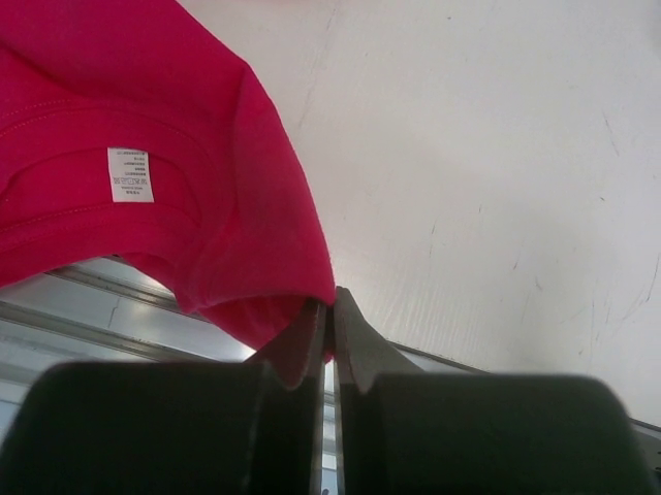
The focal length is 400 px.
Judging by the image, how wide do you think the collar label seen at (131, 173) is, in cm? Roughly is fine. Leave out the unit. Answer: 2
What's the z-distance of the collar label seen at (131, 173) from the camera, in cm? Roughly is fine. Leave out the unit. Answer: 22
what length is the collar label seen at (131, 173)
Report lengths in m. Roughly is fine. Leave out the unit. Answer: 0.03
